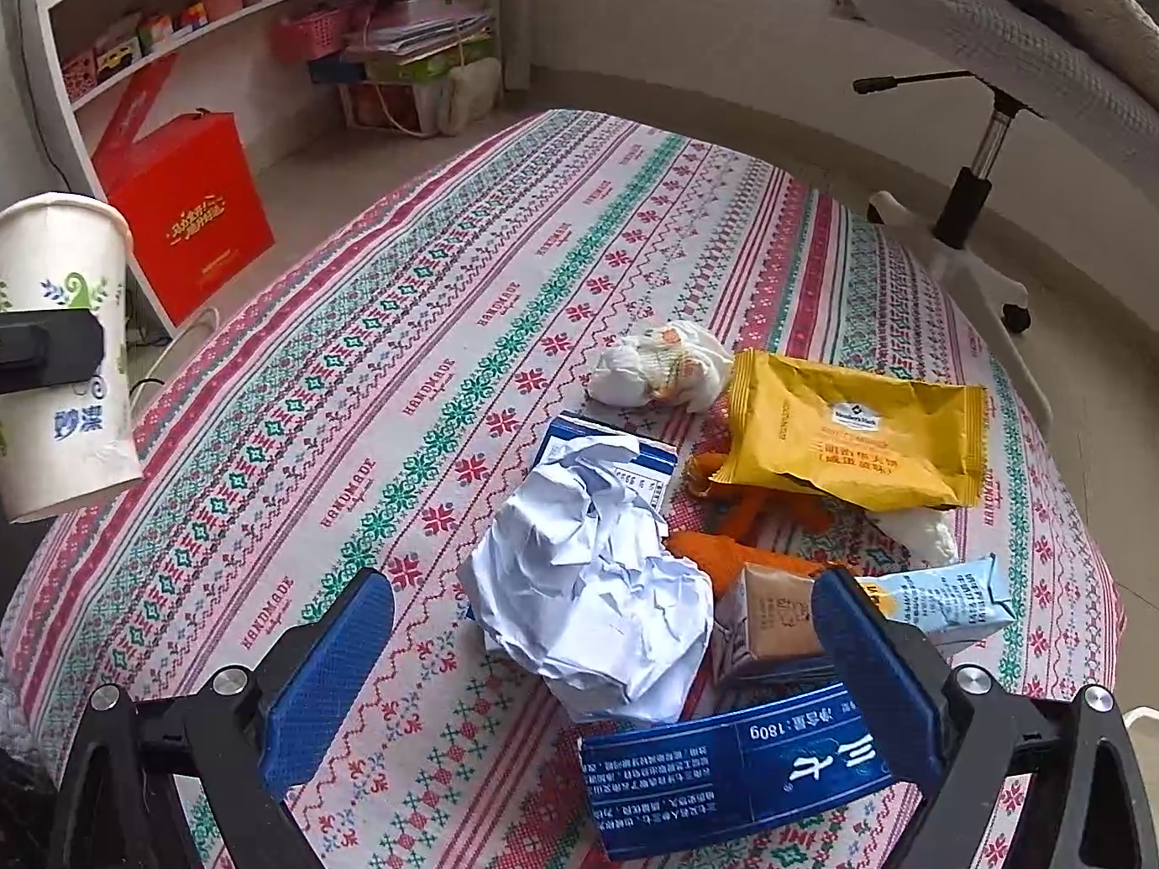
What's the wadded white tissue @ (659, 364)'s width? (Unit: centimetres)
3.8 centimetres
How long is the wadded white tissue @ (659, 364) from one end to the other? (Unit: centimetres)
6.5 centimetres
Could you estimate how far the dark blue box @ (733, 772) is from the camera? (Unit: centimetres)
12.1 centimetres
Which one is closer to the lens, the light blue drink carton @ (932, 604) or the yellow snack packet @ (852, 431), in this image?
the light blue drink carton
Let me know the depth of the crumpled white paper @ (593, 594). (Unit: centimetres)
13.5 centimetres
